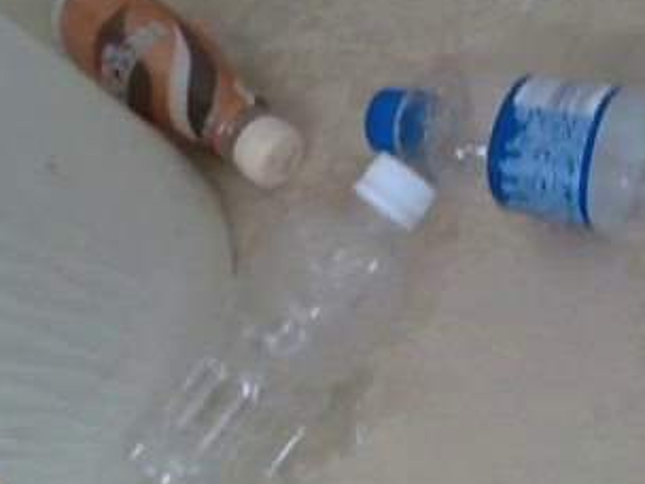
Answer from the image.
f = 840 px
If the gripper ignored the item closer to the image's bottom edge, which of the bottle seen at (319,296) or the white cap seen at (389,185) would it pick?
the white cap
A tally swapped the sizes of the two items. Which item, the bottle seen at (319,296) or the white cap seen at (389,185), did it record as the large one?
the white cap
